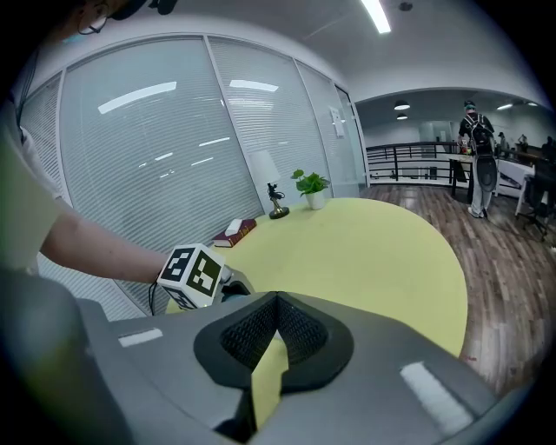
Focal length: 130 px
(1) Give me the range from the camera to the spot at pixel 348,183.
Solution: 208.0cm
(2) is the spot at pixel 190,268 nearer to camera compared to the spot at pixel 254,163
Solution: Yes
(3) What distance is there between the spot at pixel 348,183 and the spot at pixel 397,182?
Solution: 178.4cm
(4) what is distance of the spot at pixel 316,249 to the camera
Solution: 40.7cm
